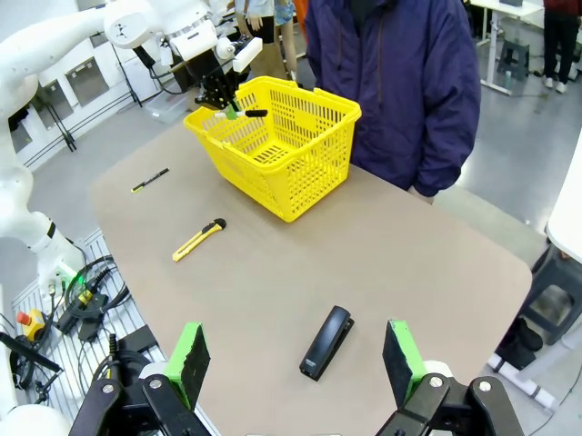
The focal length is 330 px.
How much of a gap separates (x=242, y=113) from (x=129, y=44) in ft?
0.902

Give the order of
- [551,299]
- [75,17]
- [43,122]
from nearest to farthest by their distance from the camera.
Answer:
[75,17]
[551,299]
[43,122]

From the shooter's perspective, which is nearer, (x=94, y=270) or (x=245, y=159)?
(x=245, y=159)

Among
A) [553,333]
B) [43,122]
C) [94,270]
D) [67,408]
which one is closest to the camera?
[67,408]

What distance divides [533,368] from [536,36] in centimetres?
508.8

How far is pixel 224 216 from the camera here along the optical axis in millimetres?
761

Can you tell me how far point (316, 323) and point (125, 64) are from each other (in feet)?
13.770

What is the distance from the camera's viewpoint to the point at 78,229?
7.655ft

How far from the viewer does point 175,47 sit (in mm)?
470

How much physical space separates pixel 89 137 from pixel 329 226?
4.057m

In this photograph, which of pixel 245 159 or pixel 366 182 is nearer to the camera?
pixel 245 159

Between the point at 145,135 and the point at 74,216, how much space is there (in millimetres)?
1138

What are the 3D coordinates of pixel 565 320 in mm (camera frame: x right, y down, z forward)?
(1197, 408, 1038)

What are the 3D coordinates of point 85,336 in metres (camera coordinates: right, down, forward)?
(-0.566, 0.303, 0.755)

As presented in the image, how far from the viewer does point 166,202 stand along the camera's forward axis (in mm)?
842

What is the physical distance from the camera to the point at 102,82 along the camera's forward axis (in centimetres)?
351.6

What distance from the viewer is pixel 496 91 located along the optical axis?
8.554 ft

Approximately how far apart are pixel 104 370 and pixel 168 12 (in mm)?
791

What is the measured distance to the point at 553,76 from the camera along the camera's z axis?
247.7 cm

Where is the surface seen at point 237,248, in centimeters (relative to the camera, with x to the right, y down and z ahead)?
(-11.2, 4.6, 68.9)

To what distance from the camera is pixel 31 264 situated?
2.130 m

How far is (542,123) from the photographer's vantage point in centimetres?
218.5

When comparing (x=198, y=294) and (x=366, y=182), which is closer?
(x=198, y=294)
